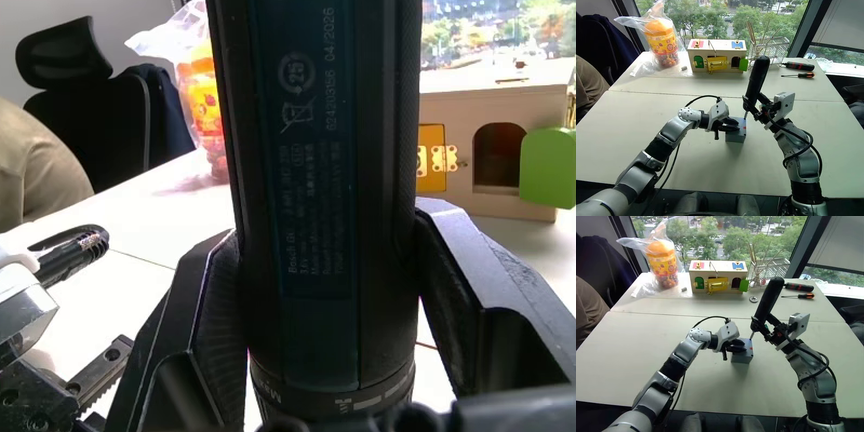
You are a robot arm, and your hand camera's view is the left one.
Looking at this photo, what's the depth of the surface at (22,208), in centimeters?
I'd estimate 82.2 cm.

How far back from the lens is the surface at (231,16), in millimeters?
Roughly 63 mm from the viewpoint.

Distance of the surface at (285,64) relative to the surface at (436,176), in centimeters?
My estimate is 39.6 cm.

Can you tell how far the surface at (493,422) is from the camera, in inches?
Around 1.8 in.

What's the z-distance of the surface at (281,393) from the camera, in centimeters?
Close to 8.6 cm.

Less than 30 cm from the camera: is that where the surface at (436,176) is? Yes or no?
no

